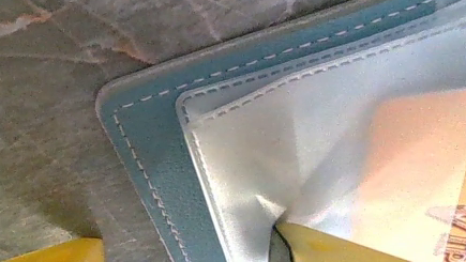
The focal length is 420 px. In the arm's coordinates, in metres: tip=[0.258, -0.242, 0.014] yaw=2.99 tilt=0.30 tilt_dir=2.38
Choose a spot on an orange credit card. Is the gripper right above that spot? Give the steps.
Orange credit card: at (442, 193)
Going straight down, the gripper lands at: (183, 242)
Offset right in the picture ≈ 0.055 m
Offset up in the picture ≈ 0.011 m
Picture right, in the arm's axes = (cos(yaw), sin(yaw)) = (cos(2.99), sin(2.99)) = (-0.989, 0.151)
Picture up, in the arm's axes = (-sin(yaw), cos(yaw)) = (-0.151, -0.989)
Move = offset right · picture right + offset up · picture up = 0.055 · (-0.989, 0.151) + 0.011 · (-0.151, -0.989) = (-0.056, -0.003) m
Goal = tip + move = (0.258, -0.242) + (-0.056, -0.003) = (0.202, -0.245) m
Length of the move = √((-0.056)² + (-0.003)²) = 0.056 m
Lined up (within 0.02 m)? 0.056 ≥ 0.02, so no
